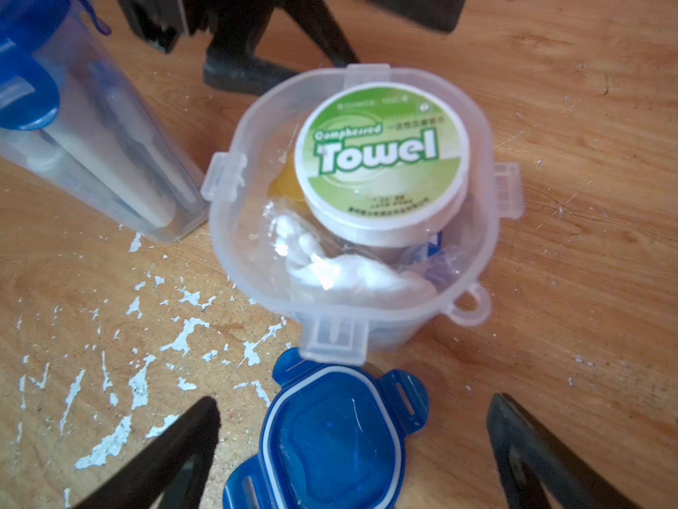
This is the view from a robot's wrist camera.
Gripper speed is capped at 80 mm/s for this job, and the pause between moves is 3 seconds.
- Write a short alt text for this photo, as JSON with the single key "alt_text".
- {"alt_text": "An open translucent tub of small items on a worn wooden surface, with a blue lid and another clear container nearby"}
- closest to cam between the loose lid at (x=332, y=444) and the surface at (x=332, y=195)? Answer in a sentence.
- Comparing the loose lid at (x=332, y=444) with the surface at (x=332, y=195), the nearer to the camera is the surface at (x=332, y=195).
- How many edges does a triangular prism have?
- Nine edges
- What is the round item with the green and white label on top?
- It is a compressed towel in a small round package.
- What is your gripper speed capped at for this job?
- 80 mm/s
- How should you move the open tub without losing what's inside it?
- Keep it upright and grip it gently.
